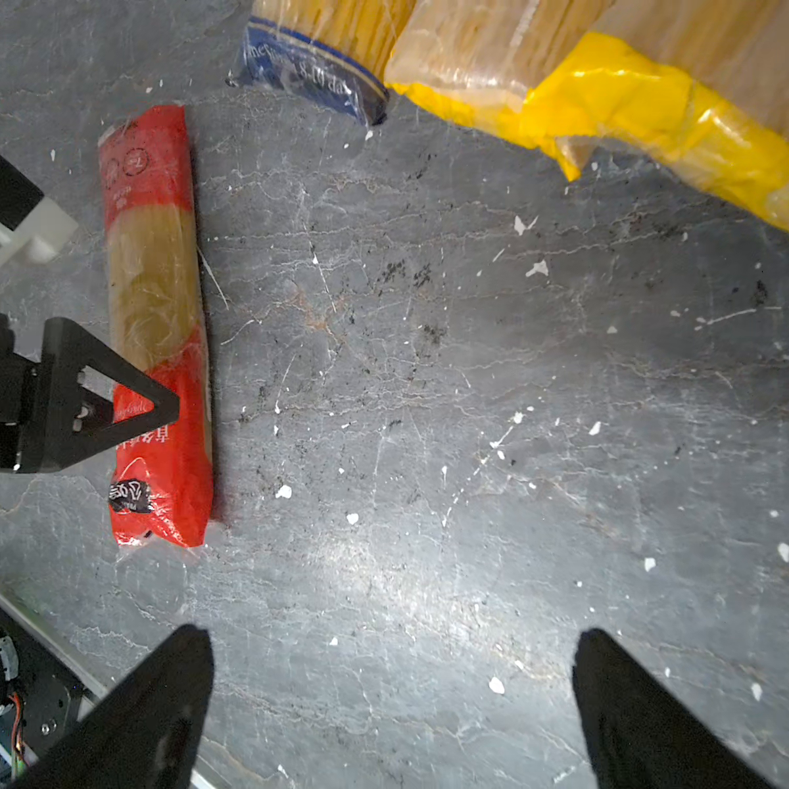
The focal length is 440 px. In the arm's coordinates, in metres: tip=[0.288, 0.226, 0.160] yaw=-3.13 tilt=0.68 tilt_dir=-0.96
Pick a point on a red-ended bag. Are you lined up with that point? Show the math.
Red-ended bag: pixel (163, 478)
Going straight down, the gripper lands at: (506, 518)
Error right in the image ≈ -0.207 m
Error up in the image ≈ 0.015 m
Image right, in the arm's axes = (cos(yaw), sin(yaw)) = (cos(-3.13), sin(-3.13)) = (-1.000, -0.012)
Image up, in the arm's axes = (-sin(yaw), cos(yaw)) = (0.012, -1.000)
Move = error right × image right + error up × image up = -0.207 × (-1.000, -0.012) + 0.015 × (0.012, -1.000) = (0.207, -0.013) m
Target = tip + move = (0.288, 0.226) + (0.207, -0.013) = (0.495, 0.213) m
Distance to move = √(0.207² + (-0.013)²) = 0.207 m
Lined up (within 0.02 m)? 0.207 ≥ 0.02, so no
